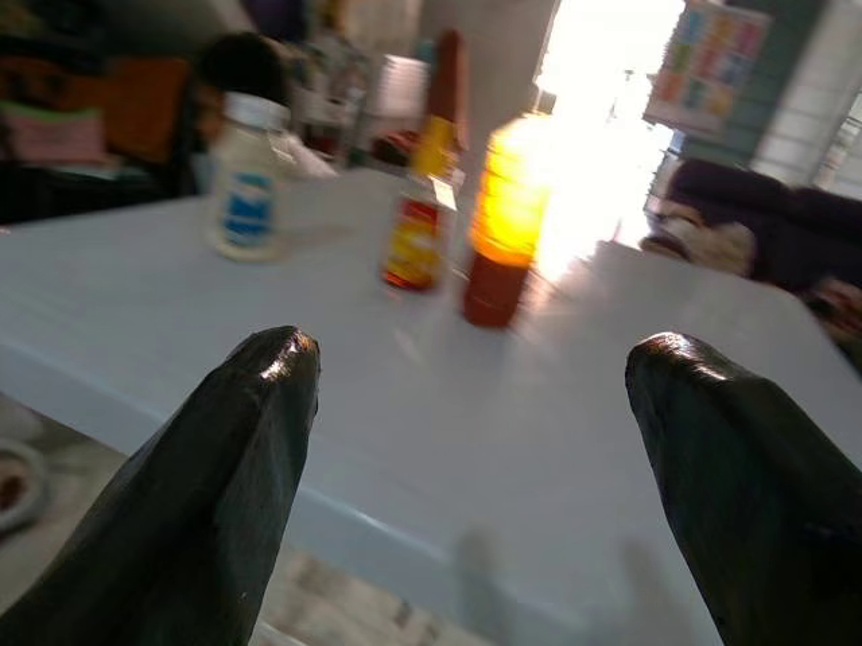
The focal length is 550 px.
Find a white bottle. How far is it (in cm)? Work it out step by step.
Pixel: (249, 168)
Opposite edges: (242, 260), (252, 96)
Apparent span = √((252 - 242)² + (260 - 96)²) = 164 px
Physical span ≈ 13.5 cm
Depth = focal length × physical span / apparent span = 550 × 13.5 / 164 = 45.3 cm
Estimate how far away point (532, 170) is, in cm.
43.1
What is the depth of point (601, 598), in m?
0.233
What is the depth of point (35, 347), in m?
0.305
